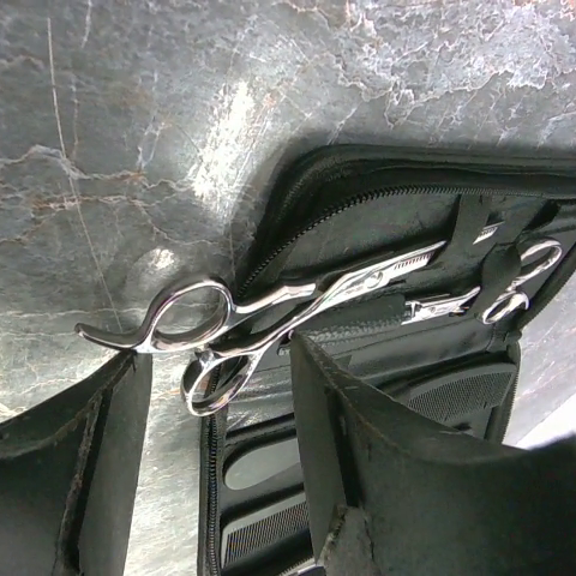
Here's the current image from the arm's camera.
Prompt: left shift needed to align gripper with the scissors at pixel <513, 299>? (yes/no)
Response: no

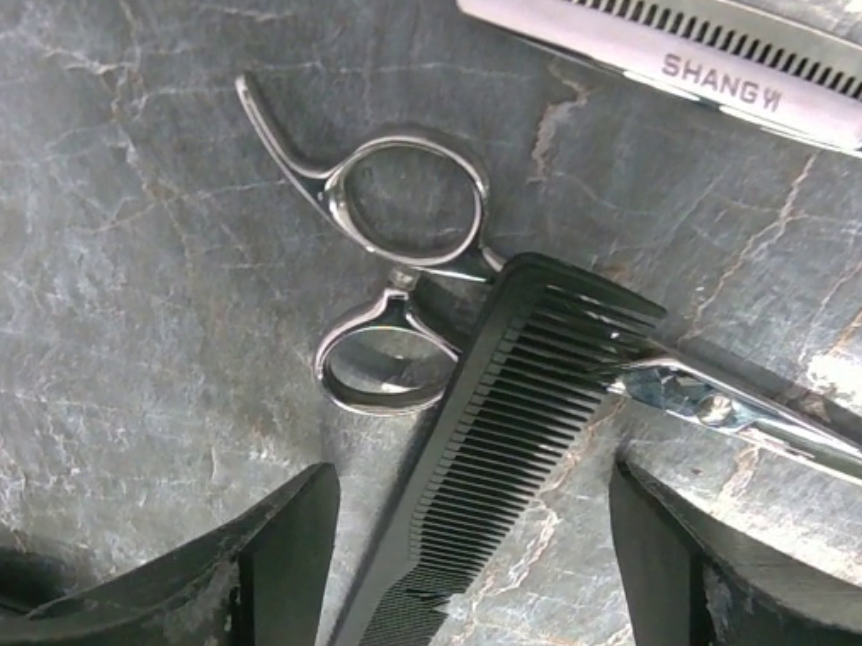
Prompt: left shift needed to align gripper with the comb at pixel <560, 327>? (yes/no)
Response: no

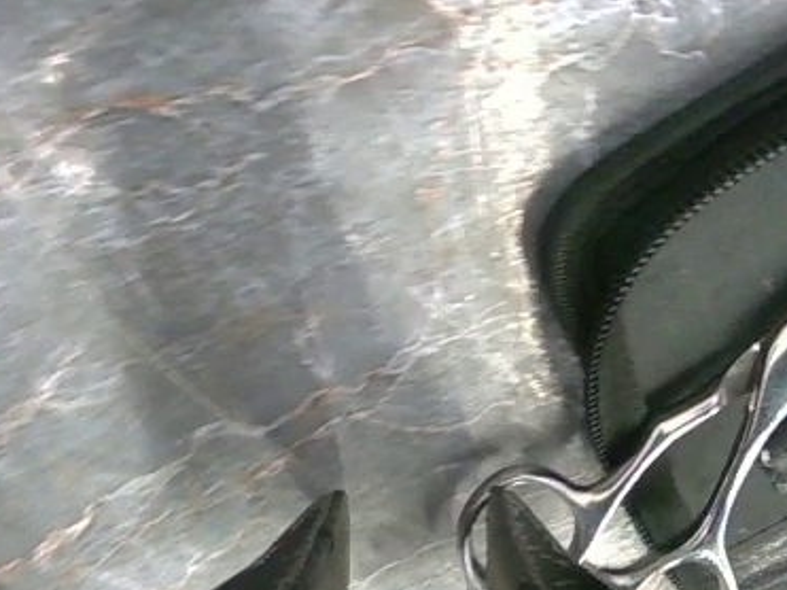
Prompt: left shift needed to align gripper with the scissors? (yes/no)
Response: no

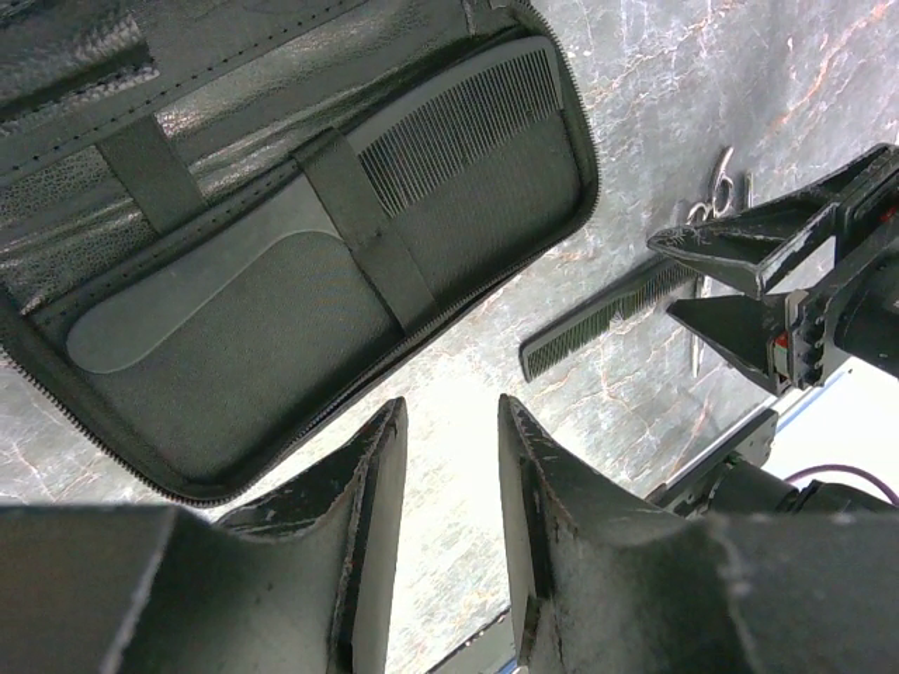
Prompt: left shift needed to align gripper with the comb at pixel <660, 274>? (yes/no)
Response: no

